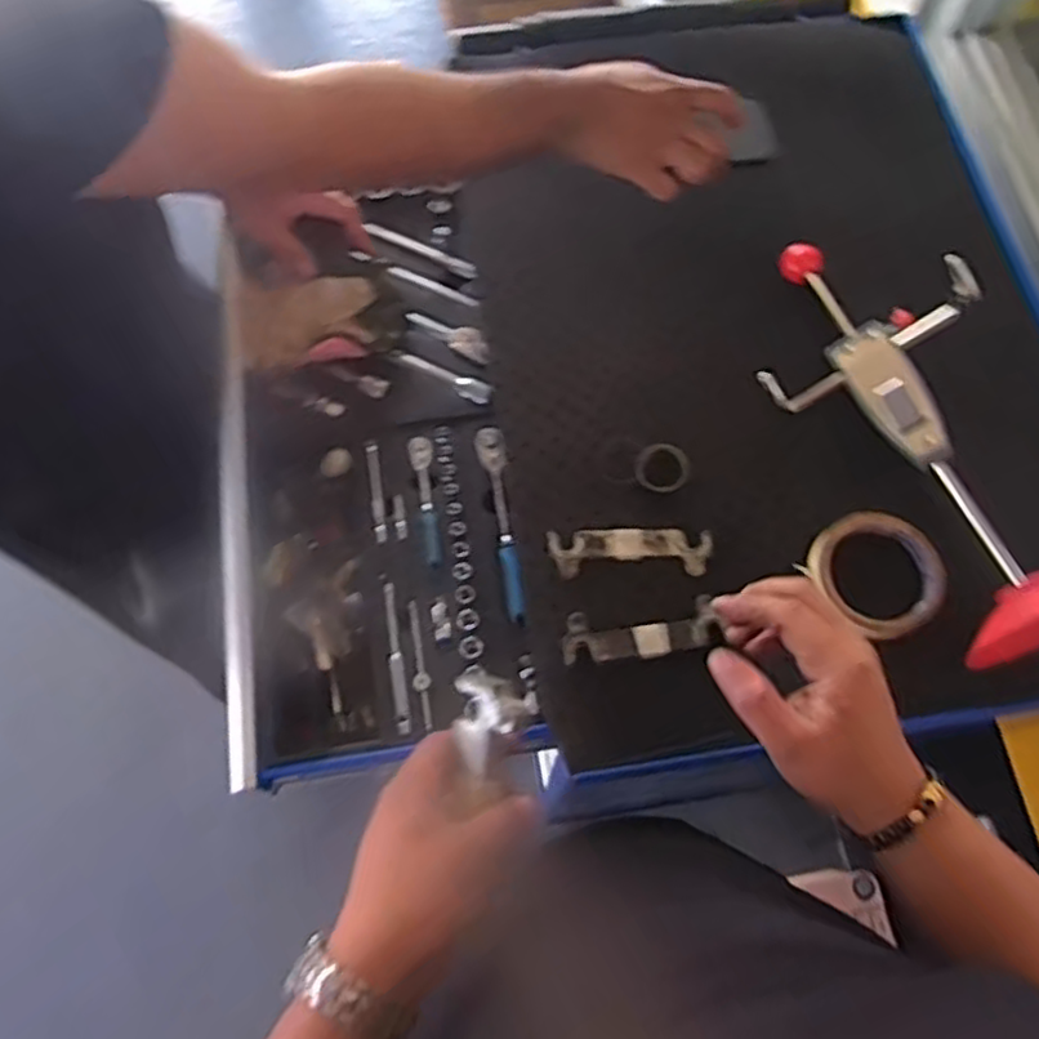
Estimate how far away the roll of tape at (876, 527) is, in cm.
62.5
